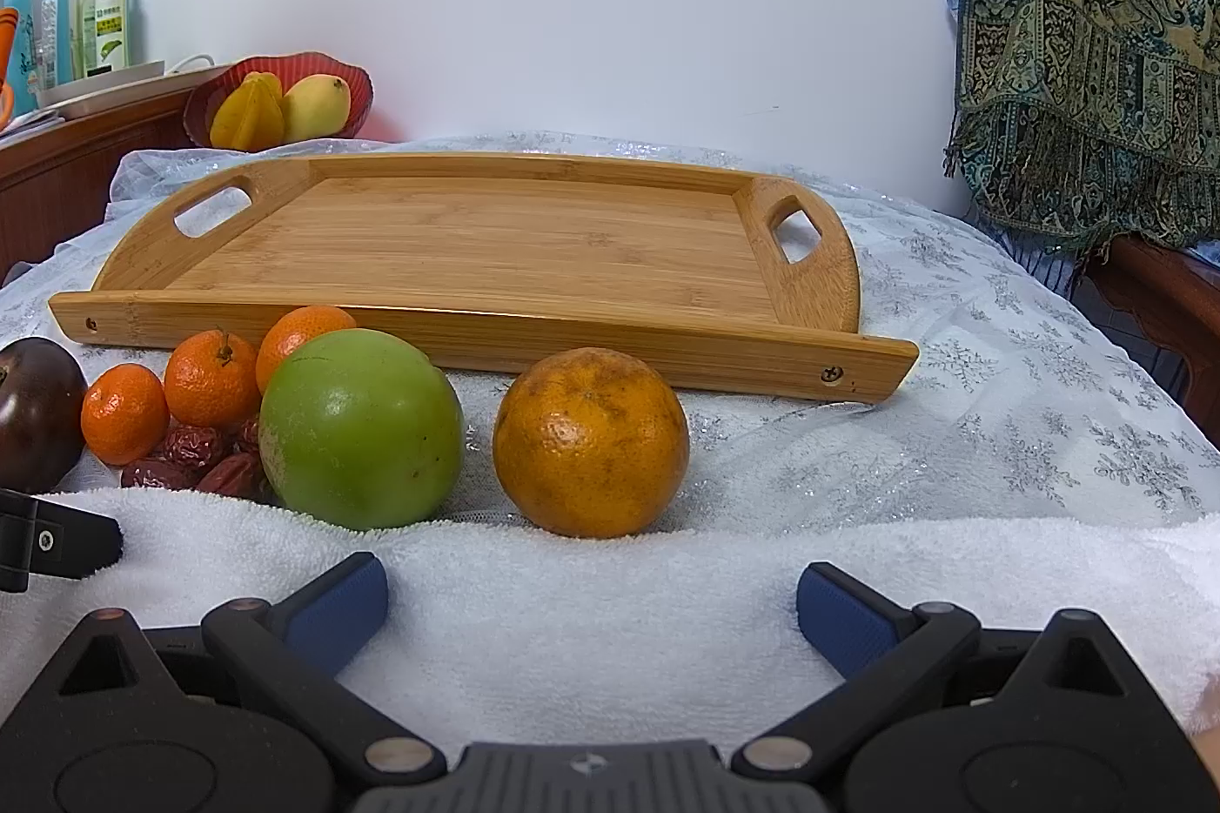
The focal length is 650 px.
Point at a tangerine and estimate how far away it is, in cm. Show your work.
Position in the image: (591, 440)
Edges: (494, 433), (688, 451)
Apparent size = √((688 − 494)² + (451 − 433)²) = 195 px
True size ≈ 5.0 cm
Distance from the camera = focal length × true size / apparent size = 650 × 5.0 / 195 = 16.7 cm
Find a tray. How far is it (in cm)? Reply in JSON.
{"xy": [494, 259], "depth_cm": 30.1}
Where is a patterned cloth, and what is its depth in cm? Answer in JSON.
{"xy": [1075, 157], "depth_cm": 54.3}
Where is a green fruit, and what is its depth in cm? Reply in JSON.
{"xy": [359, 417], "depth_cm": 15.0}
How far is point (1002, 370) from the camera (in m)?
0.260
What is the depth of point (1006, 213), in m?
0.562
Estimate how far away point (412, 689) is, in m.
0.125
